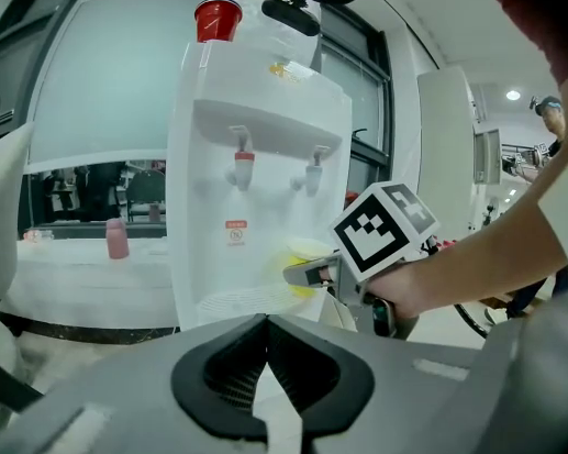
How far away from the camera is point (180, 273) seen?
18.6cm

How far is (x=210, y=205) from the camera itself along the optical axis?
21.6 centimetres

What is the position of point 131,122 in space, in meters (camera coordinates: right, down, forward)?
(-0.707, -0.516, 0.520)

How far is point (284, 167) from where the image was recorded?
0.262 meters

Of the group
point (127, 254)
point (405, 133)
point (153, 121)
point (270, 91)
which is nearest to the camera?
point (270, 91)

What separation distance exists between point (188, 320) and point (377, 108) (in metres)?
1.859

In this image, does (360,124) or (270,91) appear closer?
(270,91)

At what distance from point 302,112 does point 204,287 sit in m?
0.305

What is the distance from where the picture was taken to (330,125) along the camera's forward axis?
253 millimetres

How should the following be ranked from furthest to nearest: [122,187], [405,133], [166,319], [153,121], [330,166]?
1. [405,133]
2. [122,187]
3. [153,121]
4. [166,319]
5. [330,166]

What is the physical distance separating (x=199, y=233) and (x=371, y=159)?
147.2 cm

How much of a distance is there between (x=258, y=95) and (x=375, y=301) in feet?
0.920

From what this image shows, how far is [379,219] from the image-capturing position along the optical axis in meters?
0.137

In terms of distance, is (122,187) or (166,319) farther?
(122,187)

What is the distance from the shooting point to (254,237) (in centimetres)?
26.2

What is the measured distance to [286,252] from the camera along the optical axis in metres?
0.298

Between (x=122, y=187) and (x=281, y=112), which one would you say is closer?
(x=281, y=112)

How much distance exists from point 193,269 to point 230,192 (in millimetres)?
123

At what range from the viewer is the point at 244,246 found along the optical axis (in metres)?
0.256

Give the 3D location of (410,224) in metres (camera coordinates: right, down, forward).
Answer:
(0.102, -0.002, 0.120)

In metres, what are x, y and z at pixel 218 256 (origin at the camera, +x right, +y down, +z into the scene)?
(-0.100, 0.045, 0.237)

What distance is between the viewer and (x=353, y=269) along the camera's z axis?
150 millimetres

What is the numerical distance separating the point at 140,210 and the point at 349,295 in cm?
161.0
